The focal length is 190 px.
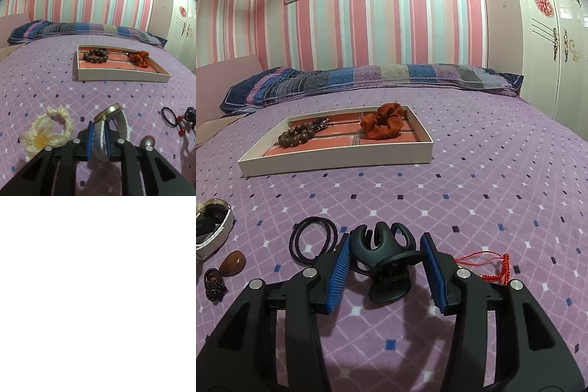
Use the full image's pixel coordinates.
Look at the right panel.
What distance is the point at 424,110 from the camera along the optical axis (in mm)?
516

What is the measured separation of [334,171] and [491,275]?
9.28 inches

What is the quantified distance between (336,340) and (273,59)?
2.190 m

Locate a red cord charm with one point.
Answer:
(493, 266)

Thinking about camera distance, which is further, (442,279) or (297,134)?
(297,134)

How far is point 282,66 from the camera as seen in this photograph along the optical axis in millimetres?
1237

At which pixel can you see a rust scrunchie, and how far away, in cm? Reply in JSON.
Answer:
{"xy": [383, 122], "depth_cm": 35.9}

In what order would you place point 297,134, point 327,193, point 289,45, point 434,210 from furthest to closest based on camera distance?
point 289,45 > point 297,134 > point 327,193 > point 434,210

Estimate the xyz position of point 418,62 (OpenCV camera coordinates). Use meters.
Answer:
(0.254, -1.189, 1.350)

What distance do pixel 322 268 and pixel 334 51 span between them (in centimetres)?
186.0

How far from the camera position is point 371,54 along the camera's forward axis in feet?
4.289

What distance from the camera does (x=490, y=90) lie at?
0.945 m

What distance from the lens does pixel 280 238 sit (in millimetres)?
162

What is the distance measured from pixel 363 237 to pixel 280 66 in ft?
6.504

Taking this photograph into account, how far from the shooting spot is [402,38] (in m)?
1.201

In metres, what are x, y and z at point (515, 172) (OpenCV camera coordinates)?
(0.202, -0.037, 0.253)

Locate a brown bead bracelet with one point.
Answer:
[300, 134]

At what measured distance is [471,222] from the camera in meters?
0.177

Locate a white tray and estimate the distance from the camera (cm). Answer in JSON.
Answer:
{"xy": [336, 158], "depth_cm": 25.6}

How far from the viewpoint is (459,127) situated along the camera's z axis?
404 mm

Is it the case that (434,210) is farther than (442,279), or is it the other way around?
(434,210)
